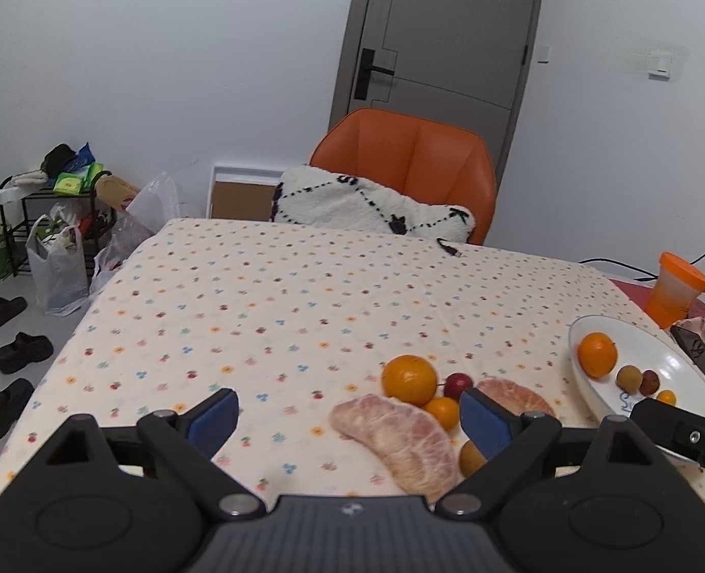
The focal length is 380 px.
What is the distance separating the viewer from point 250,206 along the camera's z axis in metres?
1.581

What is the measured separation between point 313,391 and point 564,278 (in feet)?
1.497

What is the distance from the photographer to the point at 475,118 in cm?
161.6

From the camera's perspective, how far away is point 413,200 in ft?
2.970

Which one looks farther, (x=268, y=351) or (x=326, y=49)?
(x=326, y=49)

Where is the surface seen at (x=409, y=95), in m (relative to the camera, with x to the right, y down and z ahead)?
(0.253, -0.858, 1.534)

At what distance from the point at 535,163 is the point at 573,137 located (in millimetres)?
271

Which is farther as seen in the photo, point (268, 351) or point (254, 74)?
point (254, 74)

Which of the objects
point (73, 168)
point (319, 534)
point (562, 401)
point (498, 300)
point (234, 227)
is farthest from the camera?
point (73, 168)

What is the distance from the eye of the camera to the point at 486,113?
1.605m

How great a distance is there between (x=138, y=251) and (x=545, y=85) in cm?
173.5

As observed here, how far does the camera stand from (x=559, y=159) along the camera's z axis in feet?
4.373

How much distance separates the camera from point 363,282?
0.403m

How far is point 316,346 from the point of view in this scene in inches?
11.67

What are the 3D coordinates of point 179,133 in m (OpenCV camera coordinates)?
(-0.769, -0.692, 1.476)

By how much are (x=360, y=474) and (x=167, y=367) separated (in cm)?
15.2

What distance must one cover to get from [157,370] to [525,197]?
1.688 meters

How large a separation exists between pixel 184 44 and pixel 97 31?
0.474m

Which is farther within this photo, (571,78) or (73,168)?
(73,168)

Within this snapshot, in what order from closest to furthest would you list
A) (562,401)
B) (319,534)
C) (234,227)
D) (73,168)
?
(319,534)
(562,401)
(234,227)
(73,168)

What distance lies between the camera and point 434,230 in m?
0.849

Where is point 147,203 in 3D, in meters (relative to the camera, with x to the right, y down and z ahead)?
(-0.826, -0.342, 1.352)

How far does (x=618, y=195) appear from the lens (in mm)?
1028
